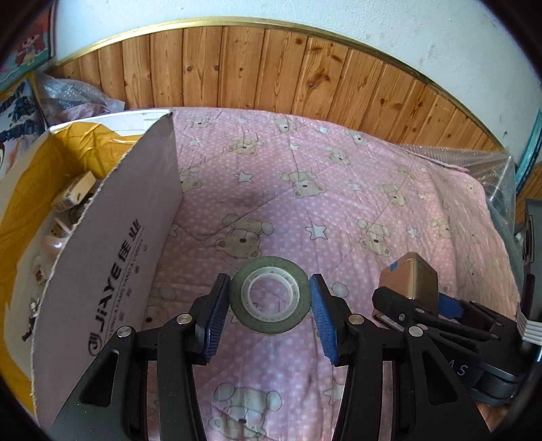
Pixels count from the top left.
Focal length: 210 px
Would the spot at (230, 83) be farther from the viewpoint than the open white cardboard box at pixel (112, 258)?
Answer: Yes
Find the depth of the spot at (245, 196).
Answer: 26.7 centimeters
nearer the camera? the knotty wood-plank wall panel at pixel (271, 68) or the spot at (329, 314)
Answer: The spot at (329, 314)
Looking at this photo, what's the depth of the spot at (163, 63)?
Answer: 33.8 centimeters
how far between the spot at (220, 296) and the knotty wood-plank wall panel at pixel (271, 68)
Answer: 46.6 centimeters
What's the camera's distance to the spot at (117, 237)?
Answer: 11.2 centimeters
